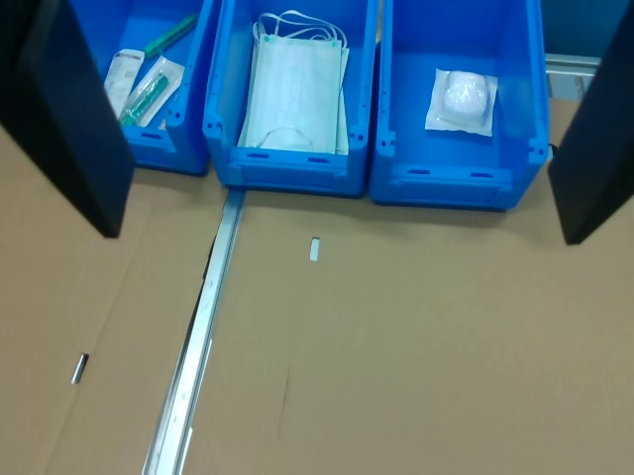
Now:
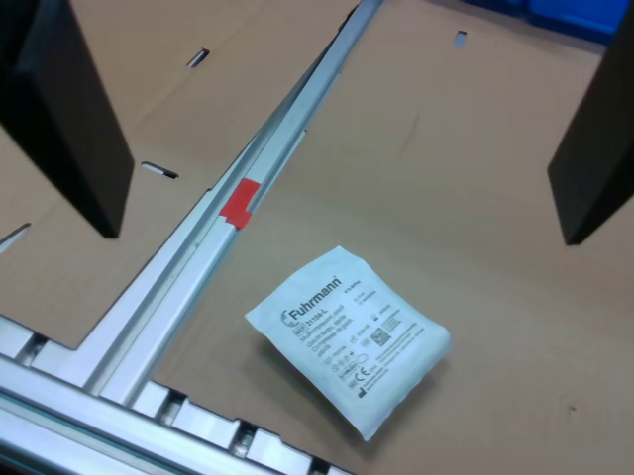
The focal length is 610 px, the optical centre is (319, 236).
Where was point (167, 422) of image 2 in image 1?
out of view
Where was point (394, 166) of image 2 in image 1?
[278, 444]
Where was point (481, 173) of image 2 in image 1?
[354, 424]
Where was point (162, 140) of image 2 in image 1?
out of view
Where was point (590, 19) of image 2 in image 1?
[426, 197]
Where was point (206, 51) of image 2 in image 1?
[85, 356]
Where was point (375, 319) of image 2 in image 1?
out of view
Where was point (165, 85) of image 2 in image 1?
[56, 417]
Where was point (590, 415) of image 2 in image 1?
out of view
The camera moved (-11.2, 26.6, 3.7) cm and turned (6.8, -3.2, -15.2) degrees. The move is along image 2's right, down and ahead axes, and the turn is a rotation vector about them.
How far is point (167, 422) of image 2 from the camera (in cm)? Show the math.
Match in image 1: out of view, so can't triangulate
Depth ~ 30.8 cm
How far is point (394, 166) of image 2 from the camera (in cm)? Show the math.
Match in image 1: (278, 444)
Lens distortion: small
With the camera's turn undone = (278, 444) rotated by (-6.8, 3.2, 15.2) degrees = (245, 512)
Parallax in y = 512 - 166 = 346 px
Pixels from centre = 512 - 236 = 276 px
Depth = (focal length * move down - pixels from centre * move ahead) / parallax = (610 * 26.6 - 276 * 3.7) / 346 = (16226 - 1021.2) / 346 = 15204.8 / 346 = 43.9 cm
